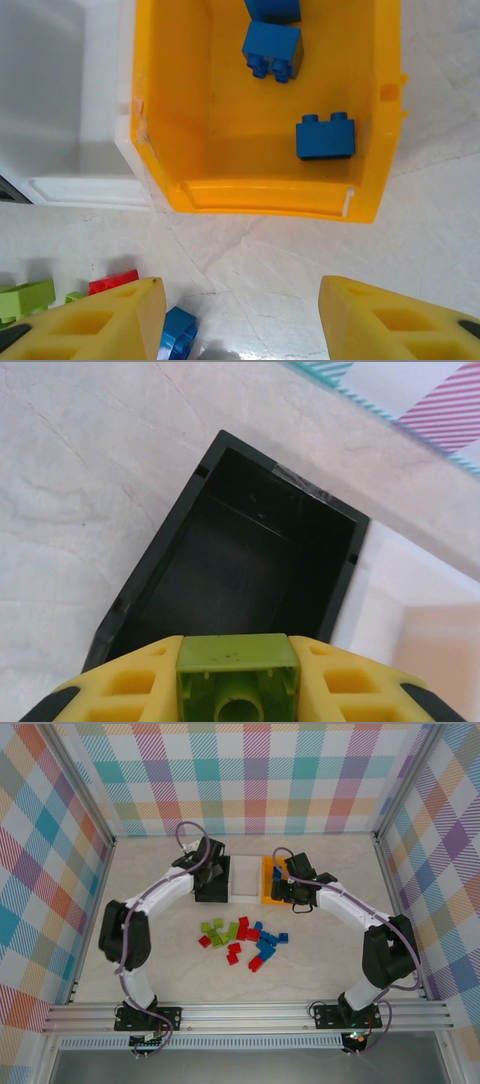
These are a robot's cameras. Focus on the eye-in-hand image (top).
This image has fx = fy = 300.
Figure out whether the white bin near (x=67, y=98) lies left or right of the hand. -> Left.
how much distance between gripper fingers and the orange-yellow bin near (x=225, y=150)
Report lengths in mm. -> 131 mm.
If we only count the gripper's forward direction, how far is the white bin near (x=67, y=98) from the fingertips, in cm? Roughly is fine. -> 18 cm.
